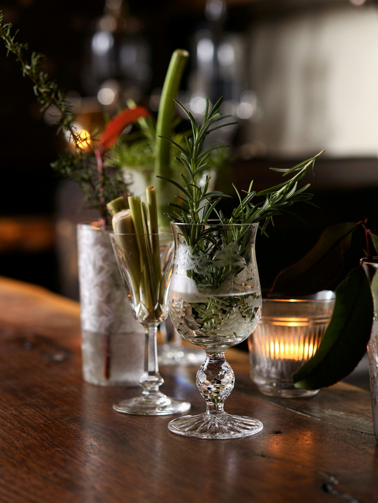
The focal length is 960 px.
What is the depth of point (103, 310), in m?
0.797
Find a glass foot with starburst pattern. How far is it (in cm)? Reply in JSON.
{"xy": [215, 426], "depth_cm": 67.1}
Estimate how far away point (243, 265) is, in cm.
64.9
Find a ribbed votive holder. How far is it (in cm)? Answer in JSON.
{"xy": [287, 341], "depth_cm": 75.7}
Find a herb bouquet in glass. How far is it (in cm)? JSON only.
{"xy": [218, 278], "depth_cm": 64.1}
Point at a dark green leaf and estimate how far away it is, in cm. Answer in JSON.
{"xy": [341, 335], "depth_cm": 64.3}
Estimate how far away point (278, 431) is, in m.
0.677
